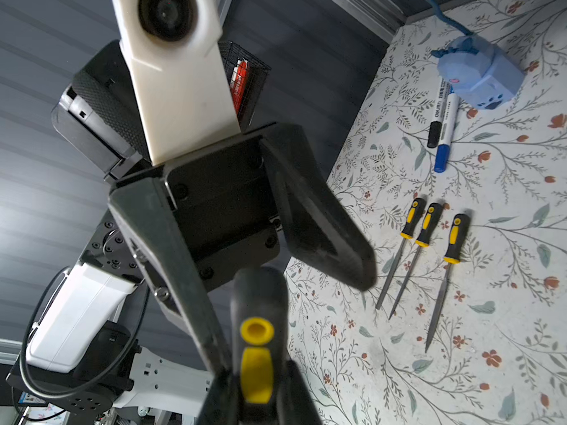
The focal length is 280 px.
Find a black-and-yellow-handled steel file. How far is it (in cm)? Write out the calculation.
Position in the image: (462, 220)
Edges: (428, 348), (463, 213)
Size in pixels = √((463 - 428)² + (348 - 213)²) = 139 px
Physical size ≈ 17.1 cm
Distance from the camera = focal length × physical size / size in pixels = 280 × 17.1 / 139 = 34.4 cm
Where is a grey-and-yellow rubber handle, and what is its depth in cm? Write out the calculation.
Position in the image: (258, 384)
Edges: (232, 358), (284, 358)
Size in pixels = 284 - 232 = 52 px
Physical size ≈ 1.4 cm
Distance from the camera = focal length × physical size / size in pixels = 280 × 1.4 / 52 = 7.5 cm
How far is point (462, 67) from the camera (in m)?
0.35
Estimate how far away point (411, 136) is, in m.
0.50
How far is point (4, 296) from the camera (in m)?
0.63
